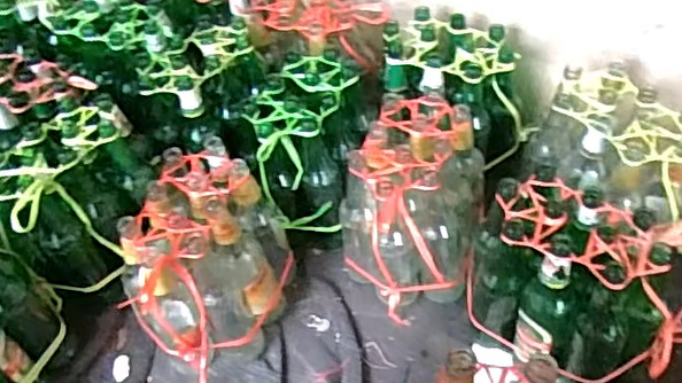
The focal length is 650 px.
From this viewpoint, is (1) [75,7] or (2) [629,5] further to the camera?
(1) [75,7]

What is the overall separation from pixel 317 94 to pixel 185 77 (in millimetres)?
224

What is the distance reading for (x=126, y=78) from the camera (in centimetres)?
123.1

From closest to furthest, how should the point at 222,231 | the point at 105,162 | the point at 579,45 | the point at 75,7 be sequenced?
the point at 222,231 < the point at 105,162 < the point at 579,45 < the point at 75,7

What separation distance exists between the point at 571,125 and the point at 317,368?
0.559 m

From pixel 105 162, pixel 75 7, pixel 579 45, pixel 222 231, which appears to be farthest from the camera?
pixel 75 7

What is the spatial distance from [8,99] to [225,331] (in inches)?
20.66

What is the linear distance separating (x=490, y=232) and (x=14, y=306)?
68.6 centimetres

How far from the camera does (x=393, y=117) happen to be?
103.4 centimetres

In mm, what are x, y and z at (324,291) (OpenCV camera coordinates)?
(-28, 169, 1096)

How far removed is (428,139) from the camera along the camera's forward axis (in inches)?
39.28

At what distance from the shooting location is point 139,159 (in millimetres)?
1060

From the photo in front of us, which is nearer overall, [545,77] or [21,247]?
[21,247]

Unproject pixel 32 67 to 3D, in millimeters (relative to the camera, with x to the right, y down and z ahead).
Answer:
(-535, -216, 1133)

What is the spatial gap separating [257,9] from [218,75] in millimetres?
197

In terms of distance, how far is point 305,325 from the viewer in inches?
42.34

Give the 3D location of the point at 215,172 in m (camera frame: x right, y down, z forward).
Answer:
(-0.184, -0.028, 0.957)

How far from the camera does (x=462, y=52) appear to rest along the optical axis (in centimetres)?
109.6

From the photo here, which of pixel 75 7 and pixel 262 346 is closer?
pixel 262 346

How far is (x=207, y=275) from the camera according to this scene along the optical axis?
3.062ft

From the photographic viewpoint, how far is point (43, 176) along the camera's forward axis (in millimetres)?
960

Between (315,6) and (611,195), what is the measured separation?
62.3 centimetres

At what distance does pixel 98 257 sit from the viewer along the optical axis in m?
1.032
